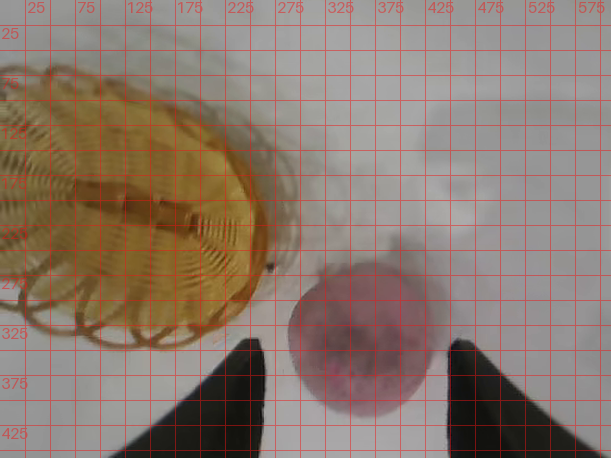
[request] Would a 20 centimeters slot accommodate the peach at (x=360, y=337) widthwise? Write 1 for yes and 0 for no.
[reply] 1
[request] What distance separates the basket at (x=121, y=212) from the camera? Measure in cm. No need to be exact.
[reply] 28 centimeters
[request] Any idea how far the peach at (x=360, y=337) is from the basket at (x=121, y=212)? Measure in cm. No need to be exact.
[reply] 14 centimeters
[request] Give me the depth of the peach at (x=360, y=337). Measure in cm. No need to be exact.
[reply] 21 centimeters
